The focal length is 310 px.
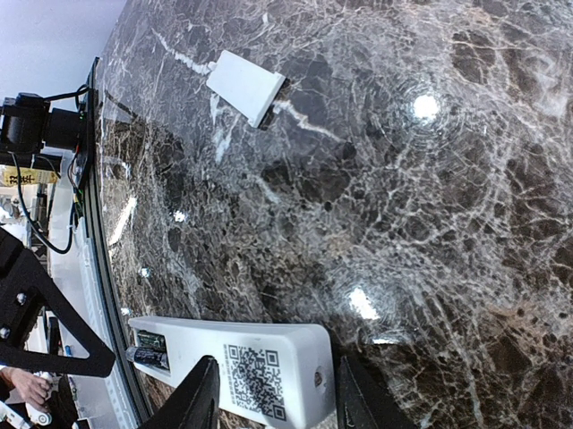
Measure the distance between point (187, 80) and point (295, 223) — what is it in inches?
5.35

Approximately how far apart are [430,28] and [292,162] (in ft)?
0.240

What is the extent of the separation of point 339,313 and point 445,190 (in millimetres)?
53

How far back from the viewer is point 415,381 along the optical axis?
3.11 inches

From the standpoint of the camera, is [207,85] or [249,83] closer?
[249,83]

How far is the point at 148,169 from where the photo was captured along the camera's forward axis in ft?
0.711

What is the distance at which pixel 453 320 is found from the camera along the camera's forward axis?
0.244ft

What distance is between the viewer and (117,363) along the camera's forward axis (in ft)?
0.847

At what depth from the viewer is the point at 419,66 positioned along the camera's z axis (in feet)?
0.278

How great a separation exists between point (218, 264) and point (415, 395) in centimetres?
10.6

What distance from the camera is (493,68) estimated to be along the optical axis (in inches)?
2.68

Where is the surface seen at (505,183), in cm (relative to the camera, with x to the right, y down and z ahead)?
(6.1, -0.9, 6.7)

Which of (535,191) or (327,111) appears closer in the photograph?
(535,191)

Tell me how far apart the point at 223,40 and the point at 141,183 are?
0.126 m

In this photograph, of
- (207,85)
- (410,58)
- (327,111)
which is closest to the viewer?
(410,58)

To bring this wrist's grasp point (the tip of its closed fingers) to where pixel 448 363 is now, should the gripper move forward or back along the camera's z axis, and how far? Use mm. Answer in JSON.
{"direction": "back", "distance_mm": 21}

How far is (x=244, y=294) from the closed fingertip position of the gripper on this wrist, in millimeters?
46

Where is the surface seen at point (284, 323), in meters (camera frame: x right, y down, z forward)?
(0.002, 0.043, 0.117)

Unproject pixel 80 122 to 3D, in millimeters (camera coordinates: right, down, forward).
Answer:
(-305, -143, 391)

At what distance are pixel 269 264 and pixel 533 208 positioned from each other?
0.097 metres

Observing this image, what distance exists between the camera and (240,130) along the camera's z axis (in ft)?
0.470

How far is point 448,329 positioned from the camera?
0.075 meters

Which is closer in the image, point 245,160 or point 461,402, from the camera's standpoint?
point 461,402

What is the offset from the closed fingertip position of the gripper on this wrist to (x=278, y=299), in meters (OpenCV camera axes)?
(0.000, -0.018, 0.026)

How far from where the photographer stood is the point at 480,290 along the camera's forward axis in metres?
0.070

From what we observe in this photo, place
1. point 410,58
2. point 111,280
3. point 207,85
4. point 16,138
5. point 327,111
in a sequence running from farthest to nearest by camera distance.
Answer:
1. point 16,138
2. point 111,280
3. point 207,85
4. point 327,111
5. point 410,58

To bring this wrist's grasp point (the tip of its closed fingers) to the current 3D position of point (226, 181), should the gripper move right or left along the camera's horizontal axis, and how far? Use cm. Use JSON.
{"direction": "left", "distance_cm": 2.5}
